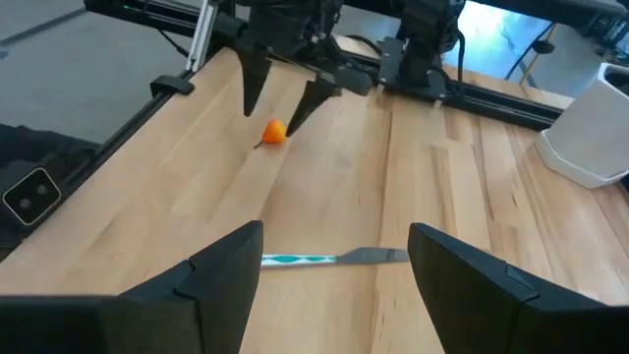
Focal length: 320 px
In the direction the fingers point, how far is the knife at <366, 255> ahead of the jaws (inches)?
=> 7.8 inches
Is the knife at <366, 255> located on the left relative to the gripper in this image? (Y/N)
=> N
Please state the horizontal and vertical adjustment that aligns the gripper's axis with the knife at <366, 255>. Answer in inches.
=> right: 1.9 inches / down: 5.6 inches
